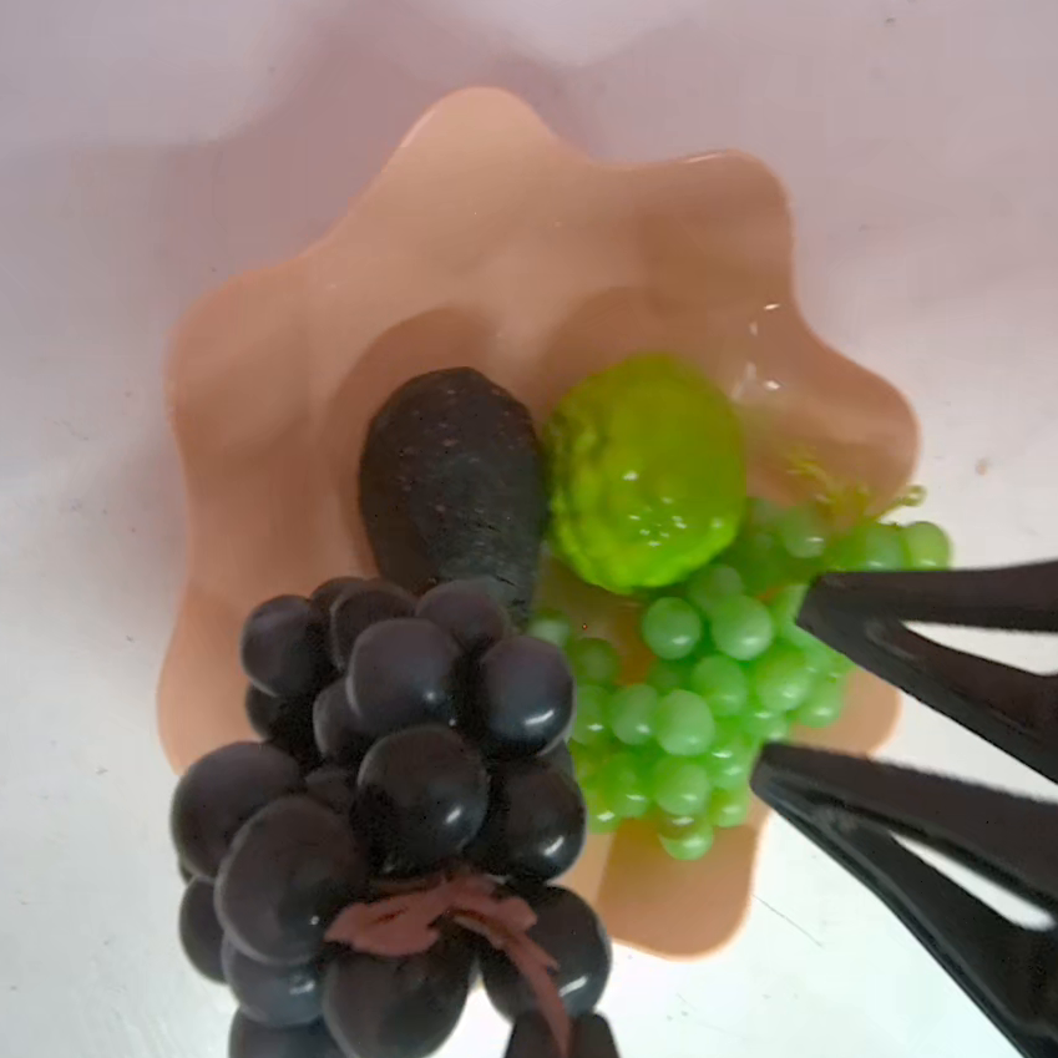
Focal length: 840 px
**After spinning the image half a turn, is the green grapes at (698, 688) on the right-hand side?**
No

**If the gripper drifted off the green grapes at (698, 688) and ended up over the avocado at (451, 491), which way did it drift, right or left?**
Left

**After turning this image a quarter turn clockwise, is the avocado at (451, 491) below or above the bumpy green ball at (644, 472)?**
Above

